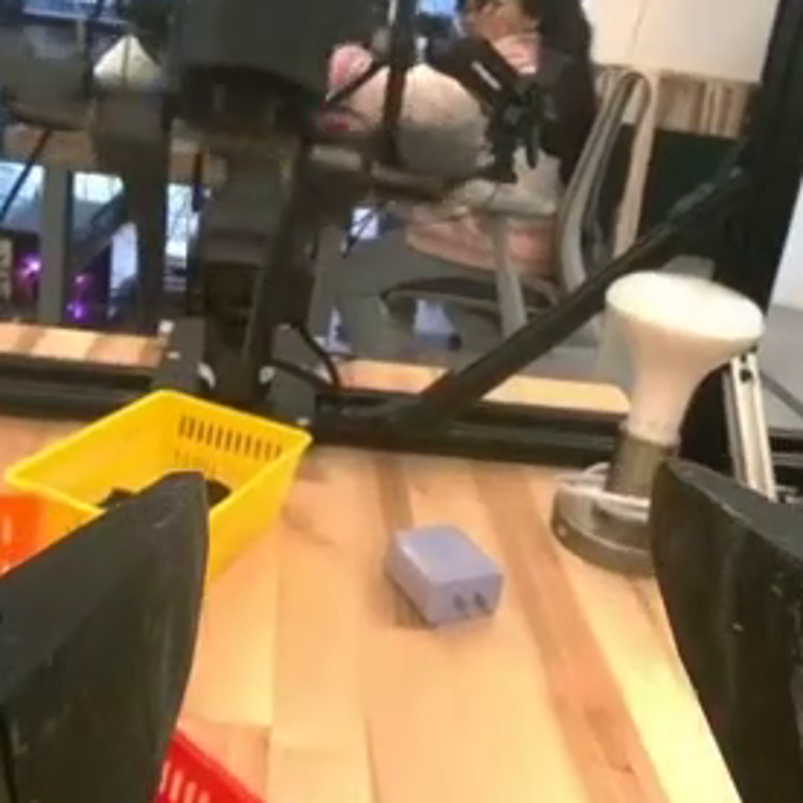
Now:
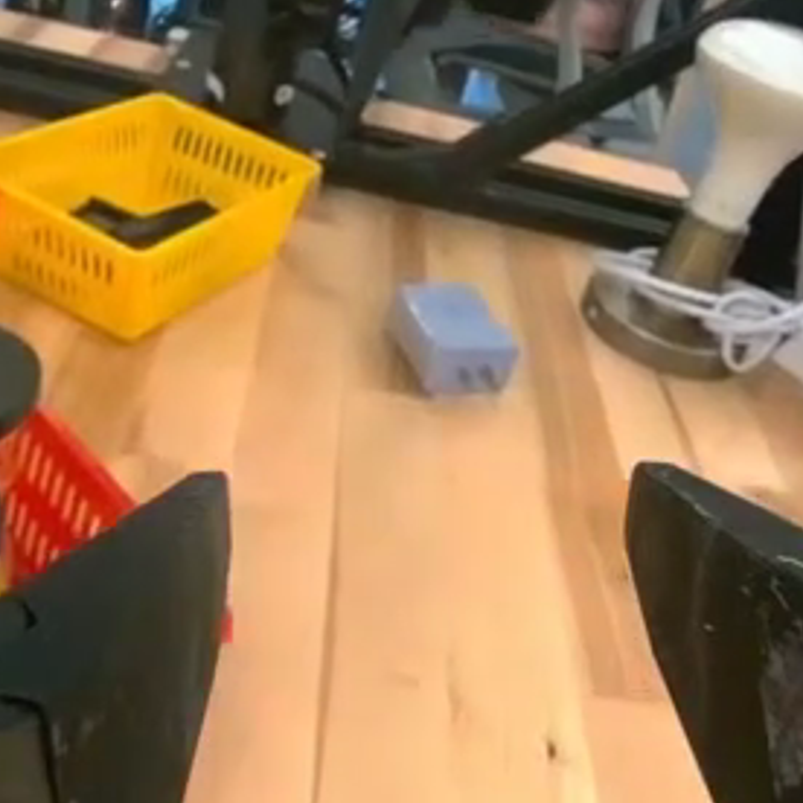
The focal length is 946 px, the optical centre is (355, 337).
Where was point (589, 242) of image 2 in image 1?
[549, 465]
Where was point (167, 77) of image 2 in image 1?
[160, 368]
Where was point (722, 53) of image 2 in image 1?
[627, 306]
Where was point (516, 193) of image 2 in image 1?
[479, 430]
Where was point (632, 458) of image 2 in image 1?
[617, 655]
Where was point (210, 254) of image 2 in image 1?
[228, 527]
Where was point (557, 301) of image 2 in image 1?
[529, 522]
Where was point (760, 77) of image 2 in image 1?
[661, 321]
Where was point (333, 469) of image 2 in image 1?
[359, 706]
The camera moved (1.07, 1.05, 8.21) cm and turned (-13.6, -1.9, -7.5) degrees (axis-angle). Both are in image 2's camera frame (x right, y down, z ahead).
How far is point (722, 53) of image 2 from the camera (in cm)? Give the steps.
Same point in image 1: (627, 306)
Lens distortion: small
Without the rotation = (627, 306) rotated by (13.6, 1.9, 7.5) degrees = (688, 114)
Parallax in y = 114 - 53 = 61 px
Pixels from centre = 114 - 337 = -223 px
Depth = (focal length × move down - pixels from centre × move ahead) / parallax = (946 × 1.05 - (-223) × 8.21) / 61 = (993.3 - (-1830.83)) / 61 = 2824.13 / 61 = 46.3 cm
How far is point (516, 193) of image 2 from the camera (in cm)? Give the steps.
Same point in image 1: (479, 430)
Lens distortion: small
Without the rotation = (479, 430) rotated by (13.6, 1.9, 7.5) degrees = (513, 223)
Parallax in y = 223 - 193 = 30 px
Pixels from centre = 223 - 337 = -114 px
Depth = (focal length × move down - pixels from centre × move ahead) / parallax = (946 × 1.05 - (-114) × 8.21) / 30 = (993.3 - (-935.94)) / 30 = 1929.24 / 30 = 64.3 cm
